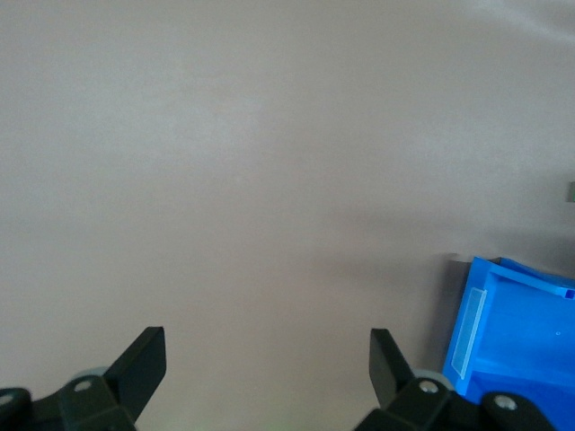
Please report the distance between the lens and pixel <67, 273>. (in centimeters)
Roughly 59.7 centimeters
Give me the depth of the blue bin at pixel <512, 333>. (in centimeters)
Roughly 58.6 centimeters
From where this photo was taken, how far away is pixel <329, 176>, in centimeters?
Roughly 56.8 centimeters
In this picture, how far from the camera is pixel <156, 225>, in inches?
Roughly 22.9 inches
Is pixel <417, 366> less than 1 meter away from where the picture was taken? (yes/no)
Yes
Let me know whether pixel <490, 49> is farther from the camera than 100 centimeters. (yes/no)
No
